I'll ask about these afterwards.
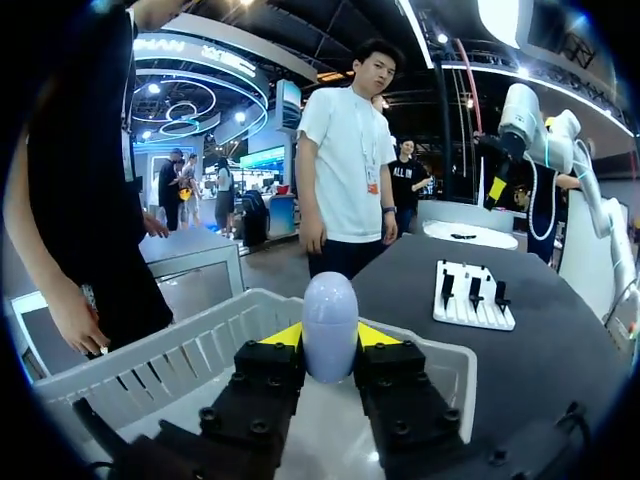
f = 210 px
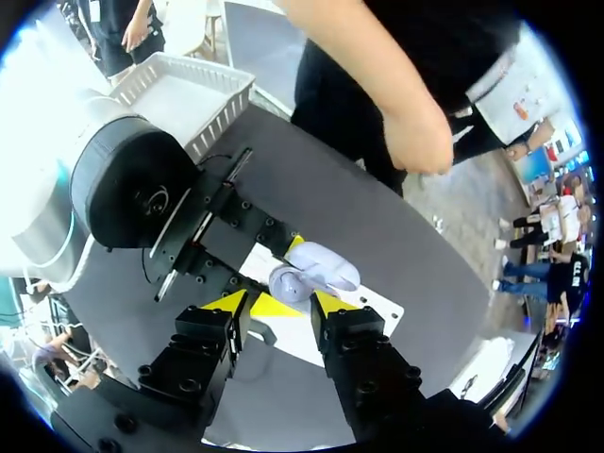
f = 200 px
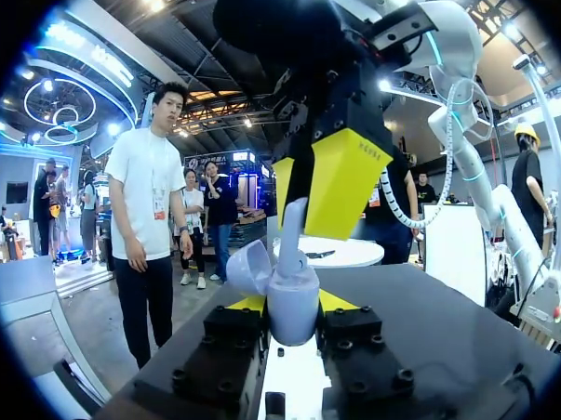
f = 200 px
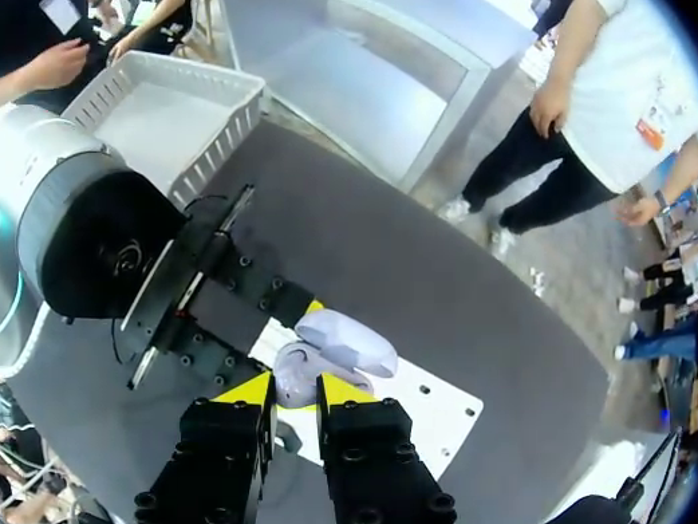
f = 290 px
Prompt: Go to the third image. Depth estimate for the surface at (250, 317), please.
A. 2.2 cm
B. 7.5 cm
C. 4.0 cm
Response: B.

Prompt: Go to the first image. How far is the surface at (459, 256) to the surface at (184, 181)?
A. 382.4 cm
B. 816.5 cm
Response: A.

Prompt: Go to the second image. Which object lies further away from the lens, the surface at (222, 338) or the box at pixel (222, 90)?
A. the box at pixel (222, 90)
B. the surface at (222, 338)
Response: A.

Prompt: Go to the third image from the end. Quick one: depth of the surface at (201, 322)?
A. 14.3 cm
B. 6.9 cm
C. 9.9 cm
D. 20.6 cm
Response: B.

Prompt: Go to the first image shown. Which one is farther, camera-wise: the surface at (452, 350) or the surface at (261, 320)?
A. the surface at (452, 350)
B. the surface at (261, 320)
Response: B.

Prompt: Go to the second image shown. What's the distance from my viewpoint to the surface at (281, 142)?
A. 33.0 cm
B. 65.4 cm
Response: A.

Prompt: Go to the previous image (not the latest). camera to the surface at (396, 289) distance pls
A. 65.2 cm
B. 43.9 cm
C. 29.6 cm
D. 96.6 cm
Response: B.

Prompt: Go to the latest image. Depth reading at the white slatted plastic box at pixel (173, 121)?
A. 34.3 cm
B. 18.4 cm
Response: A.

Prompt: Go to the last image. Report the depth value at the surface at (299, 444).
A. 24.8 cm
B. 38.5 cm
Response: A.

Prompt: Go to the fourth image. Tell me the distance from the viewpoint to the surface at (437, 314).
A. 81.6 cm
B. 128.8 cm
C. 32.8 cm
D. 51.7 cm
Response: C.

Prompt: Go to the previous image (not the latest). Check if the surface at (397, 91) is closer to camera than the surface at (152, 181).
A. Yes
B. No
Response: B.

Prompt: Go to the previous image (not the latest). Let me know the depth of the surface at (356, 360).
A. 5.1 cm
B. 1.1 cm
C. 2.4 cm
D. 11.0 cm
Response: A.

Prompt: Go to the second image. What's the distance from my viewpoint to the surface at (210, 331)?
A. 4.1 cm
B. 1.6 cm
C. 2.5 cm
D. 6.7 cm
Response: D.

